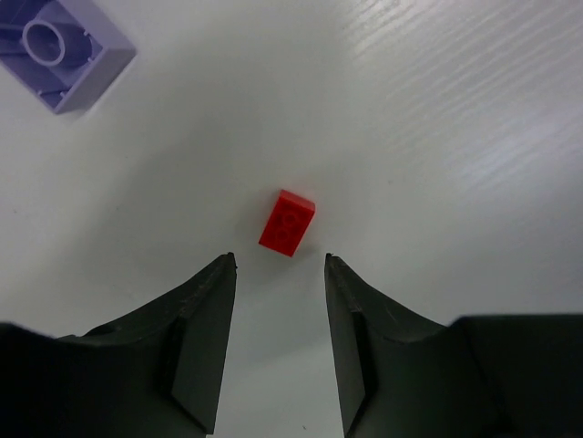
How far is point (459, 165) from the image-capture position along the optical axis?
0.143 metres

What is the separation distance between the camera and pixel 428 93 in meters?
0.133

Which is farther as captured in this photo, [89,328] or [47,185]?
[89,328]

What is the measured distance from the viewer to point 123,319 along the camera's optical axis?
8.2 centimetres

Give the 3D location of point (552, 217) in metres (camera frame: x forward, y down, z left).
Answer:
(0.150, -0.001, -0.110)

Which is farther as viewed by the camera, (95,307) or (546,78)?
(95,307)

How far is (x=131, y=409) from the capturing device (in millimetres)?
62

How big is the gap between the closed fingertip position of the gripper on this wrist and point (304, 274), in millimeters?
23

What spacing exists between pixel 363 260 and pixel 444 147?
59 mm

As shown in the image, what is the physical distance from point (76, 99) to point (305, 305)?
0.128 meters

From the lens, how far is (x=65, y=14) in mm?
118

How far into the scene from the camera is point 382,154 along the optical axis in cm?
14.3

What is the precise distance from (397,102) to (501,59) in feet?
0.126

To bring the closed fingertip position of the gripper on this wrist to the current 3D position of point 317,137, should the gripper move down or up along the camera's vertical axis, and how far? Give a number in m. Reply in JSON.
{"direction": "up", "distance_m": 0.051}

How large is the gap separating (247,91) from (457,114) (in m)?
0.081

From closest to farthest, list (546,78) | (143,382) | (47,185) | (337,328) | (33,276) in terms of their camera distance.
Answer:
(143,382)
(337,328)
(546,78)
(47,185)
(33,276)

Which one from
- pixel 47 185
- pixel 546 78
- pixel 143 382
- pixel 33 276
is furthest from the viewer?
pixel 33 276

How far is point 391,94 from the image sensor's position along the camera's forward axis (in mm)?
133

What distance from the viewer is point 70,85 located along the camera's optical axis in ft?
0.418

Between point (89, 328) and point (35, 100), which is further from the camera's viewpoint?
point (89, 328)

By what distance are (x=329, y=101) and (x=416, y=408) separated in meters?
0.112

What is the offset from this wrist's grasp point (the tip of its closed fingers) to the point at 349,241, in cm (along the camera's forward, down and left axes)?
(1.1, -0.9, -3.1)

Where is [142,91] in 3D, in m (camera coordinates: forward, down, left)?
(0.138, -0.049, 0.059)

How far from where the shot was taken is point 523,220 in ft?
0.496

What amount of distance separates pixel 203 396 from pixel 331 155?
0.317 feet

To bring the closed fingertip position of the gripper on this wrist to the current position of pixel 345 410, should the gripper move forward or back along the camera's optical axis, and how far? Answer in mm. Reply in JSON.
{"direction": "back", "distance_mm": 55}

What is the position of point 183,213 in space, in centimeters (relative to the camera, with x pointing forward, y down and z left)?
(15.8, -0.3, 4.9)
